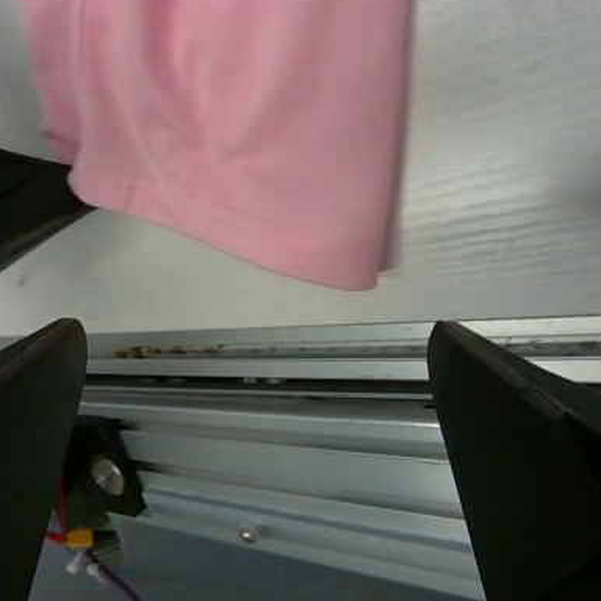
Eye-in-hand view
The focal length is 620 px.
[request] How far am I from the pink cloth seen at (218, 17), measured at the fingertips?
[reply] 132 mm.
